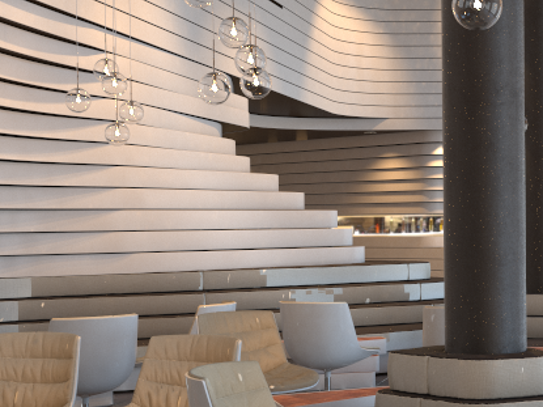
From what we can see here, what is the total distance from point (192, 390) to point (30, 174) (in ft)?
17.5

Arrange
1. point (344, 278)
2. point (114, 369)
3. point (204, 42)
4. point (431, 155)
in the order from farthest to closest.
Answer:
point (431, 155) > point (204, 42) > point (344, 278) > point (114, 369)

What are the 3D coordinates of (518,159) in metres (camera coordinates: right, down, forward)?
(1.11, -0.20, 5.10)

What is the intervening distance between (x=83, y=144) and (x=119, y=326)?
2.72 m

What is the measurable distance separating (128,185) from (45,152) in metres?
0.85

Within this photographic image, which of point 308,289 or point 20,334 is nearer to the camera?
point 20,334

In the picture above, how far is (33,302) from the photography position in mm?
9409

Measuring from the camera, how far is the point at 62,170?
9.42 m

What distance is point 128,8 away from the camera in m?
9.90

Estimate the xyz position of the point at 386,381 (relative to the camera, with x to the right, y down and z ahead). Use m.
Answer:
(0.95, 1.47, 9.42)

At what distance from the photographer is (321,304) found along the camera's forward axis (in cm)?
796

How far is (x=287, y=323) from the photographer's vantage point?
8.14 metres

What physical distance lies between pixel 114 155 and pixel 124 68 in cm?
73

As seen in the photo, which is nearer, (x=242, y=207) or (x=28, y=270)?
(x=28, y=270)

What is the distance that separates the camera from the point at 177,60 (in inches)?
431

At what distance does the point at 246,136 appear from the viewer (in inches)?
735

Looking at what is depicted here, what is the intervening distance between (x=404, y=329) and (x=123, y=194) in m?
2.66

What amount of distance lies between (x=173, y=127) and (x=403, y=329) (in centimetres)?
280

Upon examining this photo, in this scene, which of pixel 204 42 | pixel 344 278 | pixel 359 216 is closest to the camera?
pixel 344 278

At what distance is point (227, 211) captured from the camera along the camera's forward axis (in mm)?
10509

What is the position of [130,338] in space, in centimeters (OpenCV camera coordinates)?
(-86, 83, 721)

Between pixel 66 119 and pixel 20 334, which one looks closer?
pixel 20 334

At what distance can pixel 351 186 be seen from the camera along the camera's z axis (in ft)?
62.1
